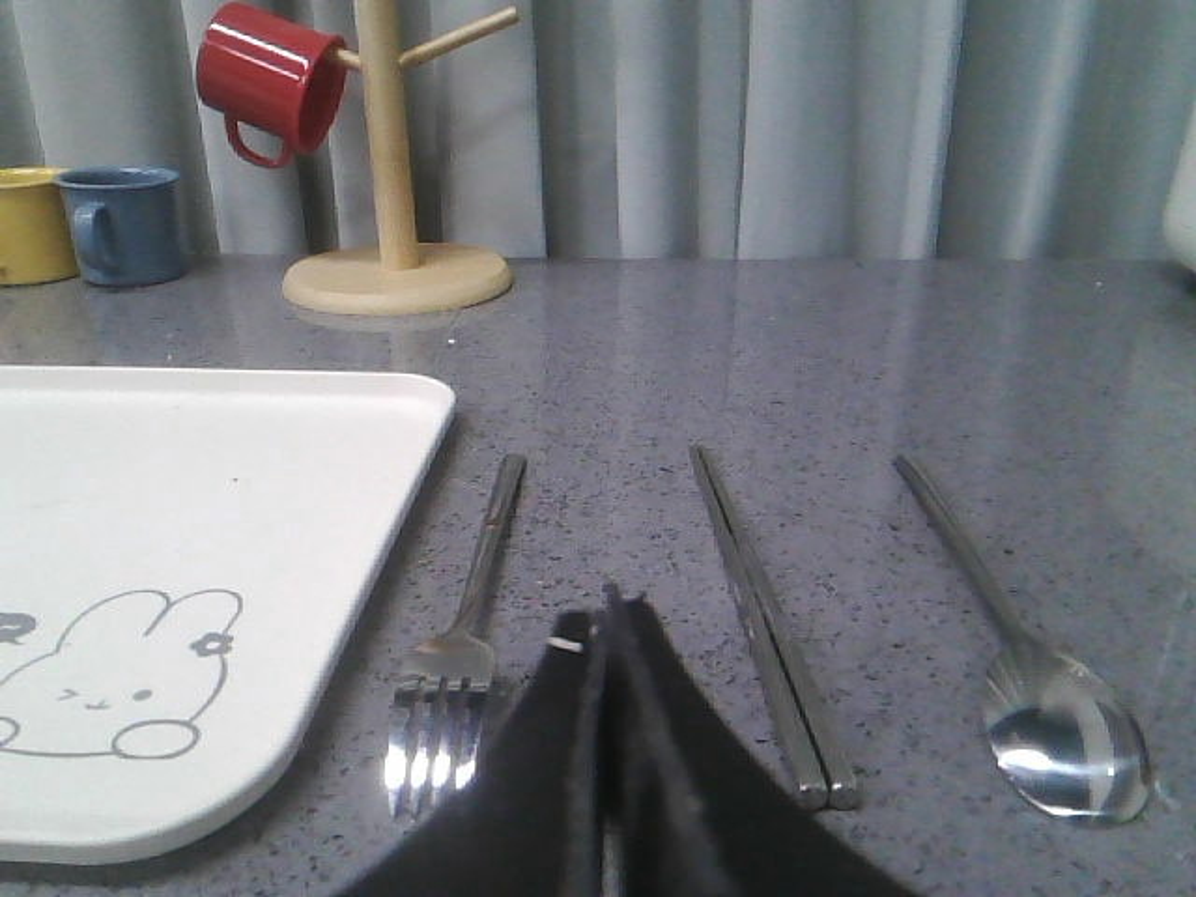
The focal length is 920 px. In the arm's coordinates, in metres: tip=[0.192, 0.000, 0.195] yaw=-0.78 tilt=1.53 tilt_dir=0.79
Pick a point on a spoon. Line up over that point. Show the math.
Spoon: at (1028, 656)
Going straight down, the gripper lands: below the picture
Error right in the picture ≈ 0.112 m
Error up in the picture ≈ 0.119 m
Picture right, in the arm's axes = (cos(yaw), sin(yaw)) = (cos(-0.78), sin(-0.78)) = (0.711, -0.703)
Picture up, in the arm's axes = (-sin(yaw), cos(yaw)) = (0.703, 0.711)
Move = error right × picture right + error up × picture up = 0.112 × (0.711, -0.703) + 0.119 × (0.703, 0.711) = (0.163, 0.006) m
Goal = tip + move = (0.192, 0.000) + (0.163, 0.006) = (0.355, 0.006) m
Distance to move = √(0.163² + 0.006²) = 0.163 m
Lined up before the move (within 0.02 m)? 0.163 ≥ 0.02, so no
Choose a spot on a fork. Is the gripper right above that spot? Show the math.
Fork: at (460, 656)
Going straight down, the gripper lands: below the picture
Error right in the picture ≈ -0.043 m
Error up in the picture ≈ 0.103 m
Picture right, in the arm's axes = (cos(yaw), sin(yaw)) = (cos(-0.78), sin(-0.78)) = (0.711, -0.703)
Picture up, in the arm's axes = (-sin(yaw), cos(yaw)) = (0.703, 0.711)
Move = error right × picture right + error up × picture up = -0.043 × (0.711, -0.703) + 0.103 × (0.703, 0.711) = (0.042, 0.103) m
Goal = tip + move = (0.192, 0.000) + (0.042, 0.103) = (0.234, 0.103) m
Distance to move = √(0.042² + 0.103²) = 0.111 m
Lined up (within 0.02 m)? 0.111 ≥ 0.02, so no
